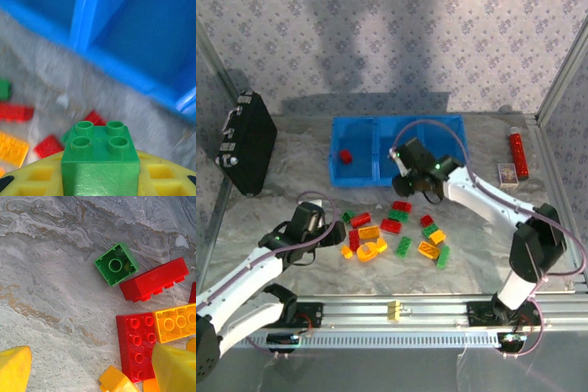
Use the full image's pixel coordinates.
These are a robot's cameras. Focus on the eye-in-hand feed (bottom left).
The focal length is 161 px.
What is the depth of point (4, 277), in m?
0.14
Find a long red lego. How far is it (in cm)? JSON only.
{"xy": [154, 279], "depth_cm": 15.2}
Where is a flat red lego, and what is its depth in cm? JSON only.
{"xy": [138, 345], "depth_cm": 14.8}
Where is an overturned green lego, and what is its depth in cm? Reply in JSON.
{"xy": [116, 264], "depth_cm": 16.1}
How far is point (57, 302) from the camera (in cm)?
15.6
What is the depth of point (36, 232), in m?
0.16
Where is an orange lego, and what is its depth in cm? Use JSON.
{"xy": [181, 323], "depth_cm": 17.1}
